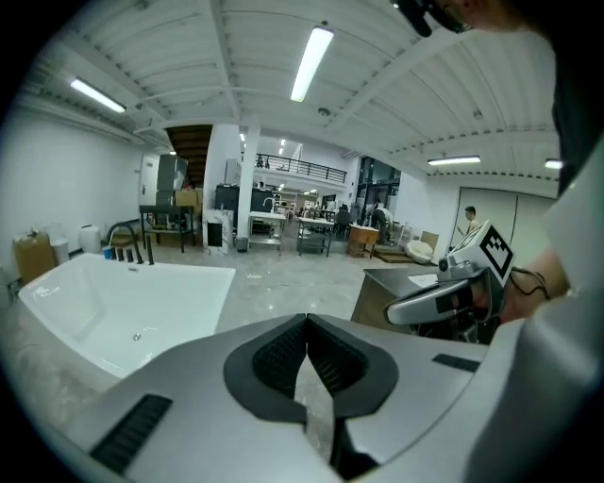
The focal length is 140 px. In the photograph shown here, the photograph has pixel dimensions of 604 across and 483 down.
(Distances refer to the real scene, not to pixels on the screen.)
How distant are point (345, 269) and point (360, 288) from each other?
708mm

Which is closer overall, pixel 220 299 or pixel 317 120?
pixel 220 299

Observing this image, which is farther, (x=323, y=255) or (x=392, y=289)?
(x=323, y=255)

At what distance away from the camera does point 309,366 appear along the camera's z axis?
0.816 meters

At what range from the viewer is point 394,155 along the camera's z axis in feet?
10.370

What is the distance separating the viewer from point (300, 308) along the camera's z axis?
144.6 centimetres

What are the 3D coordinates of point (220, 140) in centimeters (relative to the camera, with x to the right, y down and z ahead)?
(-205.1, -252.1, 275.6)

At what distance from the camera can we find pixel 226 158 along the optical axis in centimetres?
346.2

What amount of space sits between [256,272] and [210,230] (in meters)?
1.180

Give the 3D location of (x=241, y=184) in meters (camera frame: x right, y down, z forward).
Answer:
(-1.270, -1.180, 2.623)

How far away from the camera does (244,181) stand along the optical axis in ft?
8.634

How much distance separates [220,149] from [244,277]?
3265 mm

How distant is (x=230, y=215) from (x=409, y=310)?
290.8 centimetres

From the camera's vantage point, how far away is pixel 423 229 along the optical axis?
4045mm

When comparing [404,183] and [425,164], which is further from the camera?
[404,183]

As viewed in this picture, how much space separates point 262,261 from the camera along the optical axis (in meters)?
2.534

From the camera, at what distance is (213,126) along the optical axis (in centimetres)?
232.7

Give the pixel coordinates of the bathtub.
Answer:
(124, 303)
